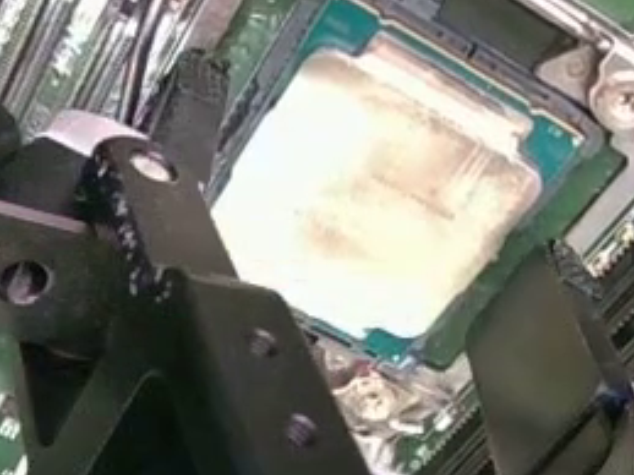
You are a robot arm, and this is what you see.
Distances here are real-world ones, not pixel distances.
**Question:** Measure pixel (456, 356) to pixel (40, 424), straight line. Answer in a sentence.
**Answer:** The actual distance between pixel (456, 356) and pixel (40, 424) is close to 3.6 inches.

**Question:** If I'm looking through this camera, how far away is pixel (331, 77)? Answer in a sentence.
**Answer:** Pixel (331, 77) appears at a camera distance of 5.6 inches.

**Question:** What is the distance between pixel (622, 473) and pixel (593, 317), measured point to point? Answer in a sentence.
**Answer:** The direct distance between pixel (622, 473) and pixel (593, 317) works out to 1.4 inches.

